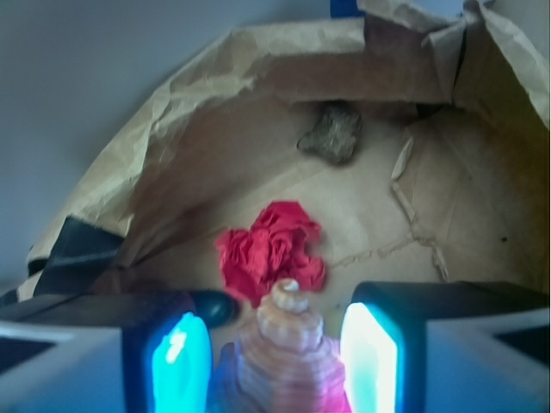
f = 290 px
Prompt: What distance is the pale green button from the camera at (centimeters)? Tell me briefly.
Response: I don't see any pale green button in this image.

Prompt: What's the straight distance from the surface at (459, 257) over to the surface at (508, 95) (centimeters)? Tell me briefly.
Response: I'd say 10.0 centimetres.

